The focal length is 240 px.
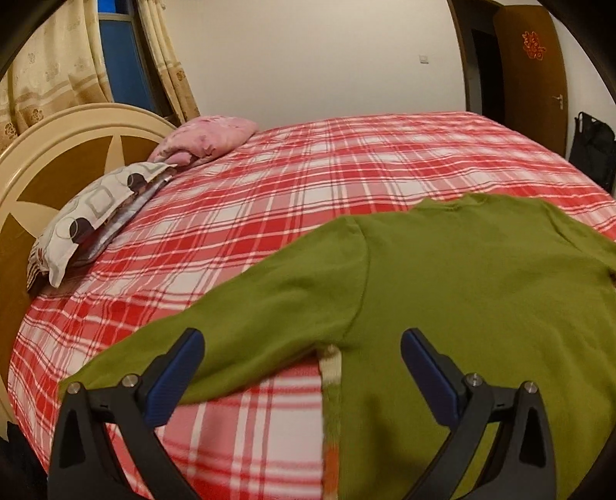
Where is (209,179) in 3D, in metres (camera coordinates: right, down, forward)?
(-0.253, -0.229, 0.591)

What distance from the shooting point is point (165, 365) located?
77 millimetres

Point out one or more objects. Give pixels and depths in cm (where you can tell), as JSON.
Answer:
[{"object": "headboard", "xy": [58, 162]}, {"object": "red plaid bed", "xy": [293, 184], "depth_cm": 42.2}]

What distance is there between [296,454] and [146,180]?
0.798 m

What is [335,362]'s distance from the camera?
0.158m

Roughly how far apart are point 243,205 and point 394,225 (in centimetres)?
26.3

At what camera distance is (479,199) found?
0.274 meters

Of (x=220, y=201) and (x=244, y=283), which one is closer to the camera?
(x=244, y=283)

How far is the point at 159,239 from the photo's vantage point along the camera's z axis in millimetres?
398

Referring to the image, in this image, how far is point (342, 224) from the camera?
27.9cm

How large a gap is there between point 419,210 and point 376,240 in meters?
0.106

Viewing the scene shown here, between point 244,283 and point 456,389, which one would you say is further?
point 244,283

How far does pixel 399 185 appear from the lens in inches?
14.25

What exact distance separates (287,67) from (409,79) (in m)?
1.041

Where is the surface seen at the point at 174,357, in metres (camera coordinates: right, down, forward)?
(-0.053, 0.040, 0.084)

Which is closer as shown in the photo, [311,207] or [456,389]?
[456,389]

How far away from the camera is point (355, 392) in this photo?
0.455ft

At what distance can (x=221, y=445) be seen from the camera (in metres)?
0.125
